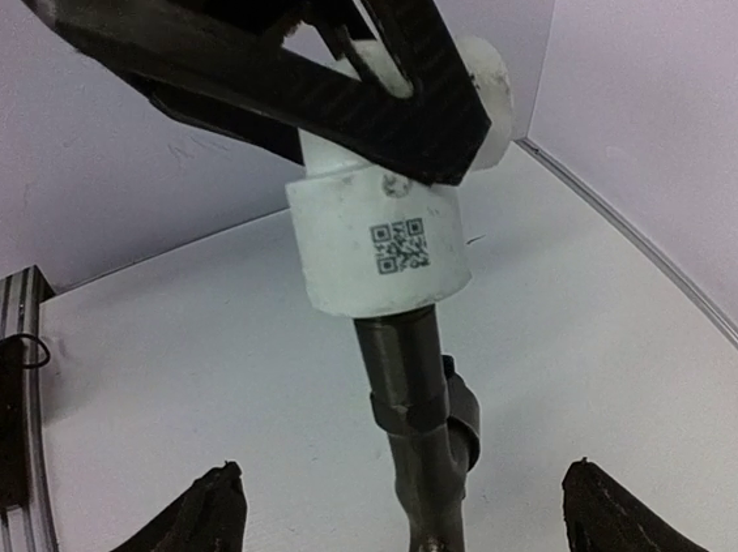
How far vertically does the dark spout at x=426, y=407 sit from the gripper's forward line, in the gripper's own frame (centimeters)? Return JSON. Use signs: + is up.
=> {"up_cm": 1.5}
Quick one: lateral offset from the jaws to the short white cylinder fitting at x=379, y=234 (centimeters)? Return JSON. Count right as positive.
=> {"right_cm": -0.6}
How far is the dark spout at x=426, y=407 laterally from where the fingertips are (centimeters)? Return JSON. Count right as positive.
=> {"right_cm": 0.4}
Given the wrist camera frame, should the end effector be moved up or down to point directly at the short white cylinder fitting at x=379, y=234? Return JSON.
=> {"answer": "up"}
